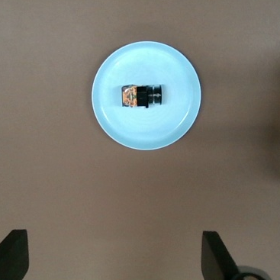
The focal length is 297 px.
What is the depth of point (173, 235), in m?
0.596
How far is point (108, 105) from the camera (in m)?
0.519
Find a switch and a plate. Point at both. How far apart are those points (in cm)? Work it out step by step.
Switch: at (140, 95), depth ≈ 48.9 cm
Plate: at (146, 130), depth ≈ 53.3 cm
Gap in the image plane ≈ 5.9 cm
Depth gap = 53.3 - 48.9 = 4.4 cm
Distance = √(gap in the image plane² + depth gap²) = √(5.9² + 4.4²) = 7.4 cm
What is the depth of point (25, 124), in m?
0.538
